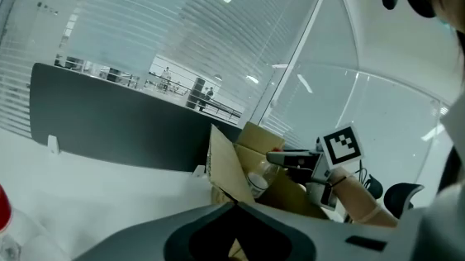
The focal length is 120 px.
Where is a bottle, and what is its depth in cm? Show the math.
Pixel: (260, 177)
Opposite edges: (252, 170), (269, 184)
Apparent span = √((269 - 252)² + (184 - 170)²) = 22 px
Actual span ≈ 5.6 cm
Depth = focal length · actual span / apparent span = 120 · 5.6 / 22 = 30.5 cm
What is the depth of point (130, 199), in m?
0.257
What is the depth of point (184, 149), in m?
0.433
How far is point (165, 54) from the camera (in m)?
0.323
